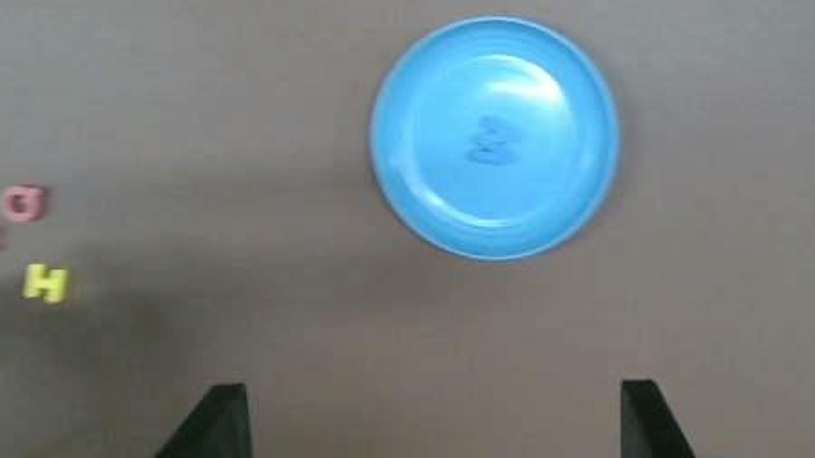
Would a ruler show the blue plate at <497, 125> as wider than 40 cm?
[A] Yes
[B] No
B
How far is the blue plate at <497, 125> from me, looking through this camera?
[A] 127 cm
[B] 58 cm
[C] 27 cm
B
